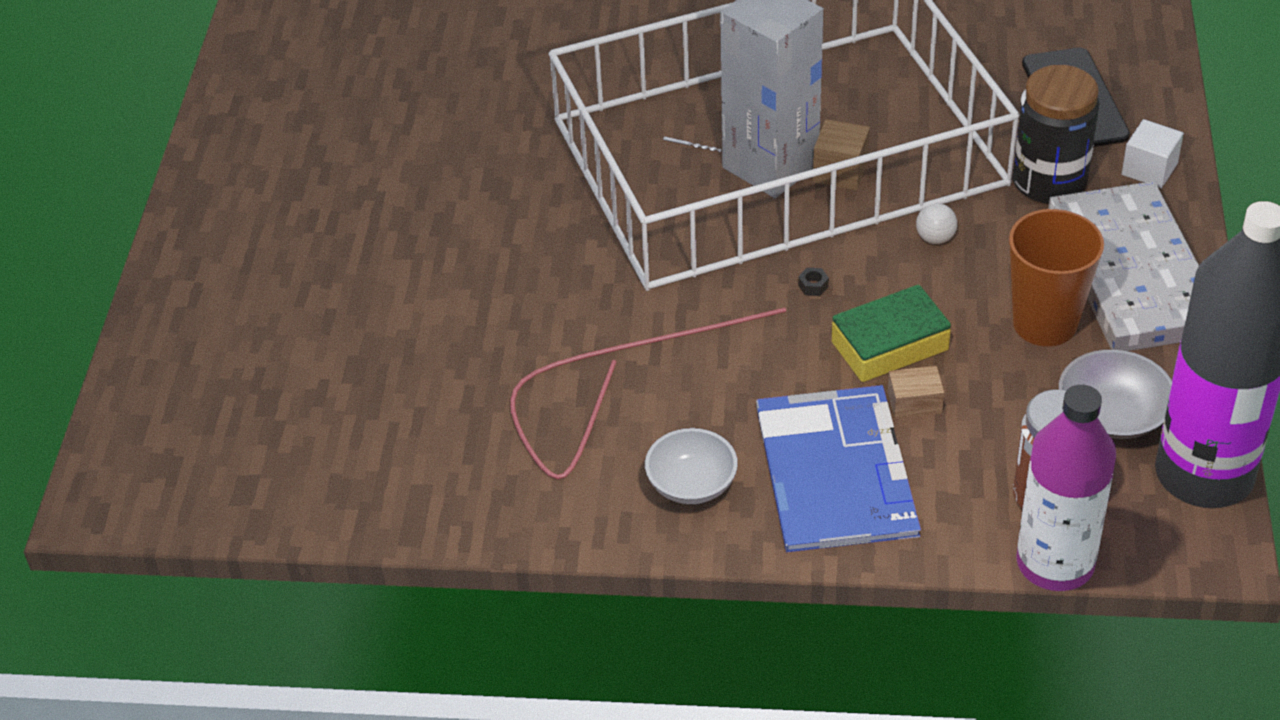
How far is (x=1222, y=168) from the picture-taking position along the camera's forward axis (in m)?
3.131

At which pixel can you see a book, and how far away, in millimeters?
(836, 469), 1904 millimeters

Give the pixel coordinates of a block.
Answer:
[915, 392]

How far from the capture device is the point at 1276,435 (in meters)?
2.775

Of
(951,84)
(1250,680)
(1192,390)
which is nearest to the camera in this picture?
(1192,390)

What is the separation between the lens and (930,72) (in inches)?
89.60

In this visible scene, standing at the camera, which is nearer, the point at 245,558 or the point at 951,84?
the point at 245,558

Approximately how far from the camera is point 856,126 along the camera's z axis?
85.29 inches

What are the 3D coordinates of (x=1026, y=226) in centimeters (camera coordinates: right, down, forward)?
(36.0, -12.4, 198.0)

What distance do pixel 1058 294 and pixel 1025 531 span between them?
0.262m

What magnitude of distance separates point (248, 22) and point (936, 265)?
84.6 centimetres

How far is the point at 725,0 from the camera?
2.393 metres

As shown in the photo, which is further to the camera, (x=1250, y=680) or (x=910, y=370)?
(x=1250, y=680)

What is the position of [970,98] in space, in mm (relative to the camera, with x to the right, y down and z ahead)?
(341, -270, 2192)

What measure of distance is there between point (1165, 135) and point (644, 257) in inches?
21.60

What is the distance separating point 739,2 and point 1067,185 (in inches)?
14.83

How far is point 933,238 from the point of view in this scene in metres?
2.090

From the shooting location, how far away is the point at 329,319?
6.797ft

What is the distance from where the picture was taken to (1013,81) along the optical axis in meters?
2.277
